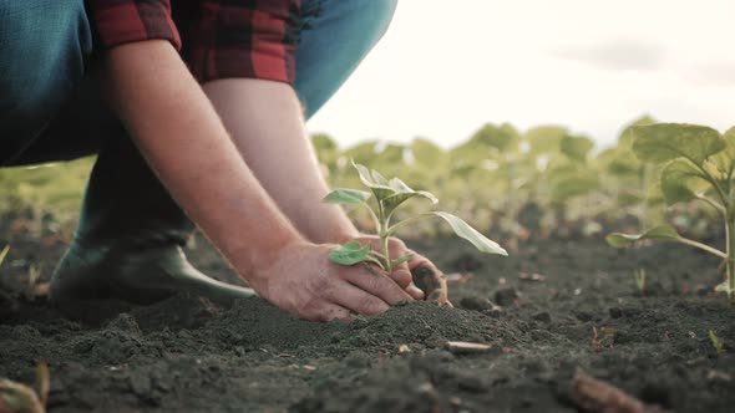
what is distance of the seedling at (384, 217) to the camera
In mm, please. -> 1153 mm.
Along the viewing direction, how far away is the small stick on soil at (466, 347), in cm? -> 101.3 cm.
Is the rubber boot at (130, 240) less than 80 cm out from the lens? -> Nope.
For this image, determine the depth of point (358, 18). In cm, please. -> 155.8 cm.
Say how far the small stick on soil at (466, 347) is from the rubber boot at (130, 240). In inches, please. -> 24.9 in.
